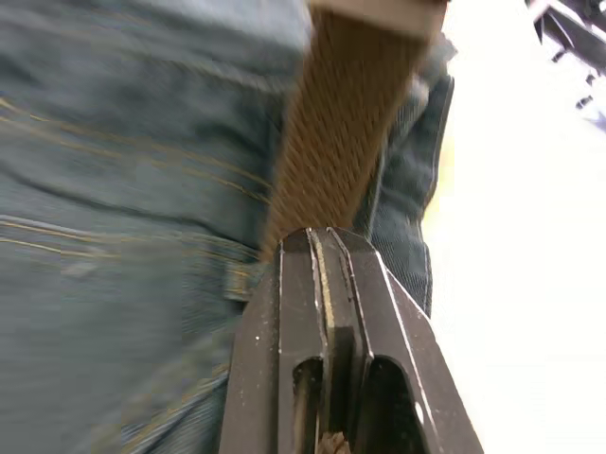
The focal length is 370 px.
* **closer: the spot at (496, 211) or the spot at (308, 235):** the spot at (308, 235)
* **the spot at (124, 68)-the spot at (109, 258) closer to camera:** the spot at (109, 258)
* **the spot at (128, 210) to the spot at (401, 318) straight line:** 13.3 centimetres
